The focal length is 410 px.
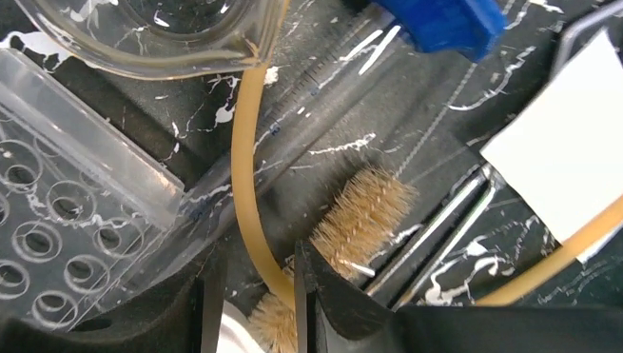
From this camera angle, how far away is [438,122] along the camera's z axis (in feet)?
0.57

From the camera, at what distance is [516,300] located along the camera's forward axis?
0.21 meters

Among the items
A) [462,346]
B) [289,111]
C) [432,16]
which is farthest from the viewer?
[289,111]

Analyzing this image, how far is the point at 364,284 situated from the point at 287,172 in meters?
0.07

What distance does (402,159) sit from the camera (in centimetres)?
17.6

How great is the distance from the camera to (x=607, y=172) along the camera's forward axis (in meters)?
0.19

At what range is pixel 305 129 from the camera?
6.40 inches

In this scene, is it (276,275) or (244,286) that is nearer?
(276,275)

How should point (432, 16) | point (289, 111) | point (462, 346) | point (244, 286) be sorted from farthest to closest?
point (244, 286) → point (289, 111) → point (432, 16) → point (462, 346)

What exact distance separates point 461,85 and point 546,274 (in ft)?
0.34

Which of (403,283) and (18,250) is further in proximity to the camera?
(403,283)

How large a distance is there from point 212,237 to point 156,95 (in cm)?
6.1

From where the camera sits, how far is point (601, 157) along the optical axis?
18.6cm

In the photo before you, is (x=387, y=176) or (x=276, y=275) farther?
(x=387, y=176)

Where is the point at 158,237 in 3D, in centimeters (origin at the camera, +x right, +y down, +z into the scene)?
(-6.3, 2.5, 16.4)

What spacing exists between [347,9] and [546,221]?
13.0 cm

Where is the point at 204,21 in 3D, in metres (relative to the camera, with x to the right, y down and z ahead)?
(-0.038, -0.054, 0.145)

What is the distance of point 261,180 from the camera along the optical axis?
6.35 inches

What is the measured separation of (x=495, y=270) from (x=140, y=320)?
0.18 meters

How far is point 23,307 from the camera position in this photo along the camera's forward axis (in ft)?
0.53

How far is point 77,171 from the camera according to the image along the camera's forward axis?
0.490 ft

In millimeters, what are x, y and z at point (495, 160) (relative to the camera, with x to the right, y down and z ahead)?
(71, -6, 167)

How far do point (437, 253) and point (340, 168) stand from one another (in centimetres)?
6.3
